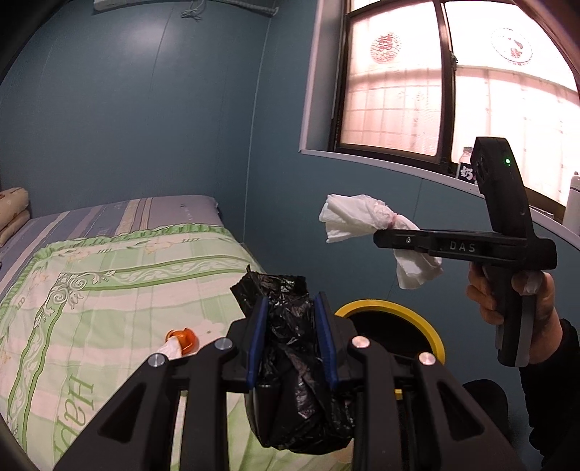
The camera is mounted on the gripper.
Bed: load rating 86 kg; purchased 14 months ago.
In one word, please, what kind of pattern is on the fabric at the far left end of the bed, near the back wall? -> Striped
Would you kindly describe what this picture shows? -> A bedroom with blue-grey walls and a large window is seen past dark gripper fingers, with a crumpled black plastic bag between them, while a hand on the right holds a black tool gripping a crumpled white item.
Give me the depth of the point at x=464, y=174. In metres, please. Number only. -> 0.426
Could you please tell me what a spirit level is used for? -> A spirit level is used to check whether a surface is perfectly horizontal or vertical.
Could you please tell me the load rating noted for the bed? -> It is 86 kg.
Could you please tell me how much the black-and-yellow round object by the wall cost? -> I'm sorry, but the photo can't show what it cost.
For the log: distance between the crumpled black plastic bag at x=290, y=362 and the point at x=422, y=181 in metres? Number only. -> 0.593
